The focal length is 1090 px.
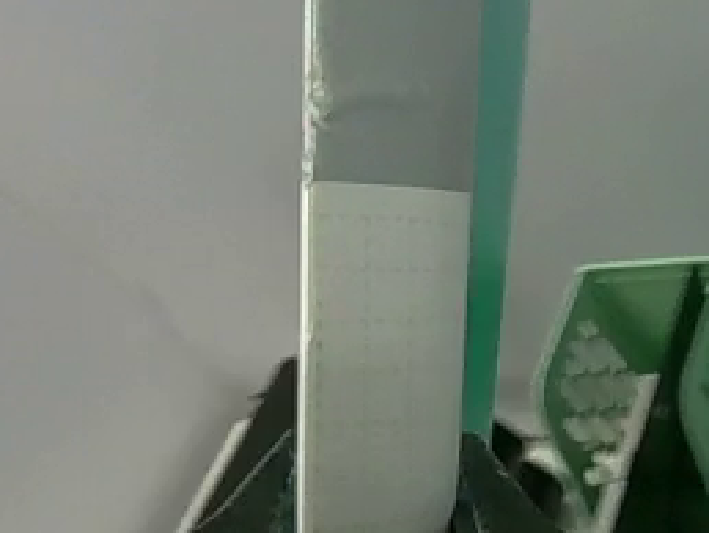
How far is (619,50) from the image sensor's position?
0.53 meters

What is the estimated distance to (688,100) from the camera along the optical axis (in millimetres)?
534

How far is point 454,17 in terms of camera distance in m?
0.11

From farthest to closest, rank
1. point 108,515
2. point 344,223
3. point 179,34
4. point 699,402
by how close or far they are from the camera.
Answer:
point 108,515, point 179,34, point 699,402, point 344,223

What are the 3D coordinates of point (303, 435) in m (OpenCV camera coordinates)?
(-0.005, 0.016, 0.104)

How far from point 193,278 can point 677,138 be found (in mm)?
548

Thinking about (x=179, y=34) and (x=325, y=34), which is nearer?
(x=325, y=34)

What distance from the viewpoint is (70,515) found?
3.445ft

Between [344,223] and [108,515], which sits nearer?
[344,223]

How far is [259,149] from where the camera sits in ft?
2.52

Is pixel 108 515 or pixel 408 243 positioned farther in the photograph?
pixel 108 515

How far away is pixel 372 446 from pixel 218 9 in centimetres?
58.2

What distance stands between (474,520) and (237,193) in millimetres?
742

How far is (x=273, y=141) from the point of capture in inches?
29.63

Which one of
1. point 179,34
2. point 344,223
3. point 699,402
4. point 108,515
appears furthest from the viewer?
point 108,515

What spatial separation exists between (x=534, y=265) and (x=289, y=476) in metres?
0.61

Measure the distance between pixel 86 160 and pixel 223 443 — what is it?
0.41 m

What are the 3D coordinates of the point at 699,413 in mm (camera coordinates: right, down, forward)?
(153, 65, 476)

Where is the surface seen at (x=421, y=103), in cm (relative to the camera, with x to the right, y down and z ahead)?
(0.7, -1.6, 10.7)

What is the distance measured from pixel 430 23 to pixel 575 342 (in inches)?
18.10

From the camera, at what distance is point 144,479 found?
111.0 centimetres

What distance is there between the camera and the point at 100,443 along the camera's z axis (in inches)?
42.30

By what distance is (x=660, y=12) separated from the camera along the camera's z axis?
496 mm
